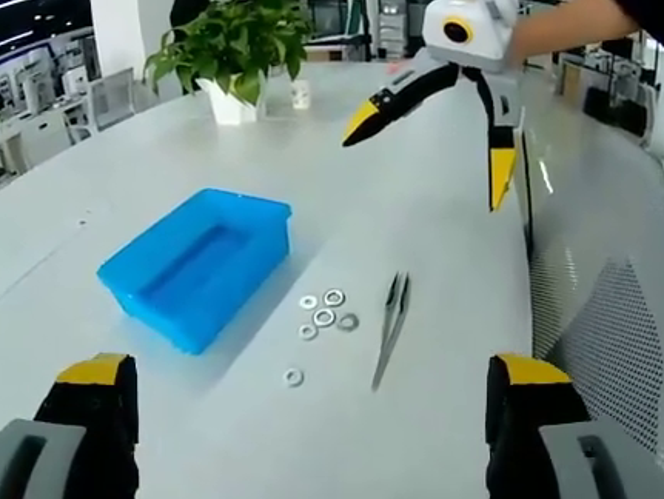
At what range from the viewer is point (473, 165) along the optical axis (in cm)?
49.7

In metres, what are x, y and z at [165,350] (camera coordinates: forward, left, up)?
(0.242, 0.139, -0.090)

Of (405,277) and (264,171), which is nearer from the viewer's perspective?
(405,277)

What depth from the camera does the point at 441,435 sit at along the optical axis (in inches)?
7.29

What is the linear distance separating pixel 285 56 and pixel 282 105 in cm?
26.4

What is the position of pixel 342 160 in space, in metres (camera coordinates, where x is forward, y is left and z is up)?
(0.524, -0.019, 0.146)

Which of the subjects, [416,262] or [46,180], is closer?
[416,262]

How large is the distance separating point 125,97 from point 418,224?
266.0cm

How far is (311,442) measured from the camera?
0.615 ft

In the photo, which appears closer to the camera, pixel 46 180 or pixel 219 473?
pixel 219 473

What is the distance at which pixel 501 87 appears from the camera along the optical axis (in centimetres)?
22.6

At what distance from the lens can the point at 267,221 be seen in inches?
13.18

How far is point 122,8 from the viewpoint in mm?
2010

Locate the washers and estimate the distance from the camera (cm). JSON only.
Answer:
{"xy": [324, 311], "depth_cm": 27.8}

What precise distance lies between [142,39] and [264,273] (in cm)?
319.3

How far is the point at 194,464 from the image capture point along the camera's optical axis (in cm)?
16.8

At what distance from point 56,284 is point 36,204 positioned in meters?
0.361

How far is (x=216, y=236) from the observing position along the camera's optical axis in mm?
364
